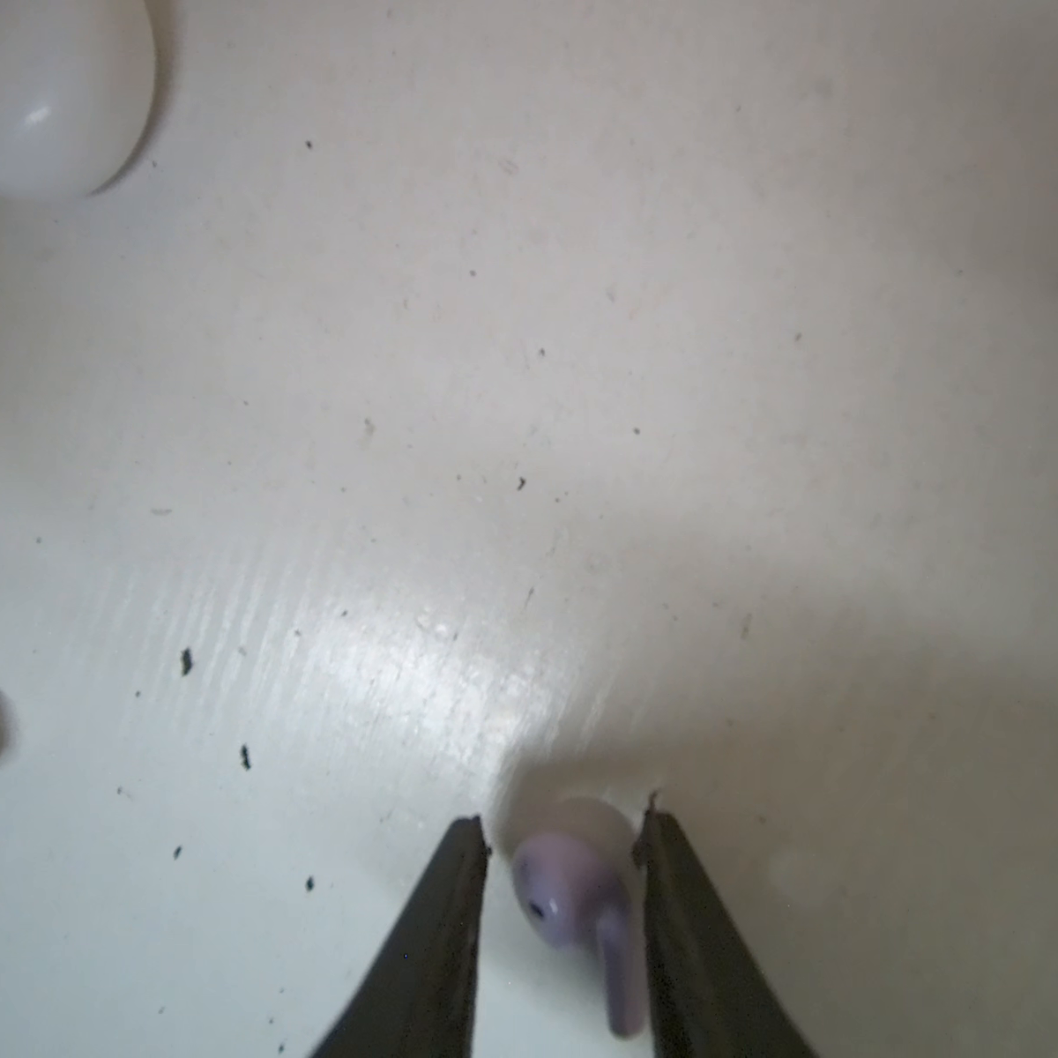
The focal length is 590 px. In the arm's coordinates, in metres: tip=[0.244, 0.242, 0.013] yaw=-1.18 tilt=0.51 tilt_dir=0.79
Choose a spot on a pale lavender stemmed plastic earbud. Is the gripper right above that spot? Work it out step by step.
Pale lavender stemmed plastic earbud: pixel (573, 894)
Spot straight below the gripper: (557, 849)
Offset right in the picture ≈ 0.003 m
Offset up in the picture ≈ -0.006 m
Picture right, in the arm's axes = (cos(yaw), sin(yaw)) = (cos(-1.18), sin(-1.18)) = (0.381, -0.925)
Picture up, in the arm's axes = (-sin(yaw), cos(yaw)) = (0.925, 0.381)
Move = offset right × picture right + offset up × picture up = 0.003 × (0.381, -0.925) + (-0.006) × (0.925, 0.381) = (-0.004, -0.005) m
New position = tip + move = (0.244, 0.242) + (-0.004, -0.005) = (0.240, 0.237) m
Distance to move = √((-0.004)² + (-0.005)²) = 0.006 m
Lined up (within 0.02 m)? 0.006 < 0.02, so yes
